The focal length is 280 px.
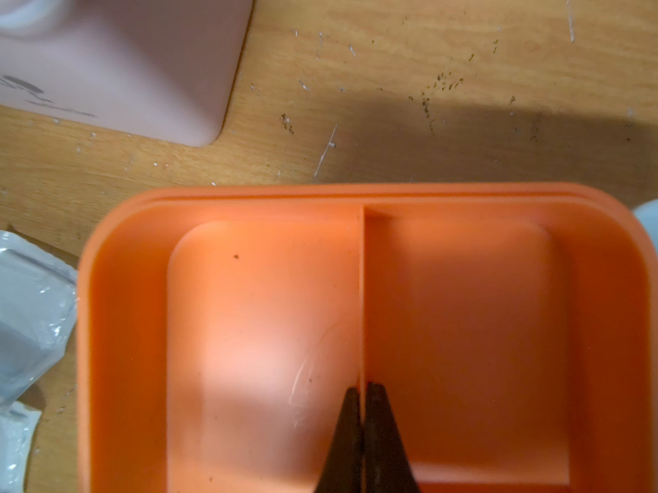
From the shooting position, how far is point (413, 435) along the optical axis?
10.8 cm

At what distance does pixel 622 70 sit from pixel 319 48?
252 mm

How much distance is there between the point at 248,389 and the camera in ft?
0.38

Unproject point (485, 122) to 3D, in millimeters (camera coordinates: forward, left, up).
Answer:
(214, -130, 95)

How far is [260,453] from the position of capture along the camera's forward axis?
11.6cm

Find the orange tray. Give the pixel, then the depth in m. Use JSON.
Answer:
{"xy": [256, 320], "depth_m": 0.116}

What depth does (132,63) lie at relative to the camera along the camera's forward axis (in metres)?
0.16

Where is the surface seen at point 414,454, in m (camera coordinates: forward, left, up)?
(0.108, -0.035, -0.078)

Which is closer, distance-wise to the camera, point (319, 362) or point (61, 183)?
point (319, 362)

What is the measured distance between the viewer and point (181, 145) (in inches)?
10.00

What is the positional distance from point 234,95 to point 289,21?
0.08 metres

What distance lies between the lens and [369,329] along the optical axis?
0.361 feet

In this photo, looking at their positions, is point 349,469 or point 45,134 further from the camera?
point 45,134

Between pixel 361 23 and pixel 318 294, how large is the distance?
23.9 cm

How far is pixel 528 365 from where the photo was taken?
10.2cm

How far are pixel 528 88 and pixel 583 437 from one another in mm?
233

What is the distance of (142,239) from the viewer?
105mm

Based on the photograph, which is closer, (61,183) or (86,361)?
(86,361)
